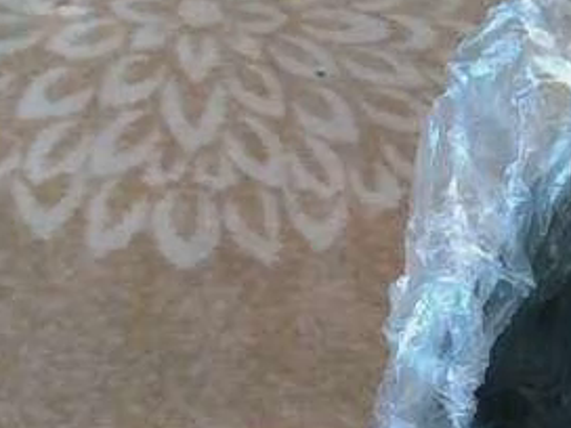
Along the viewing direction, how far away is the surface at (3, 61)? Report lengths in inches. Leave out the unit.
22.8
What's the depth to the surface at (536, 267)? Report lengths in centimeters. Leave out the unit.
17.3
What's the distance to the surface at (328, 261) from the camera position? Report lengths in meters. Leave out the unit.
0.515
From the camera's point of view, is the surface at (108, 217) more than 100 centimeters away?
No.
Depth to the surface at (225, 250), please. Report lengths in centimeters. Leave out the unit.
51.0
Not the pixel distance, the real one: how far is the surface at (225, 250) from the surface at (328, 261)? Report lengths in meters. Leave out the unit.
0.064
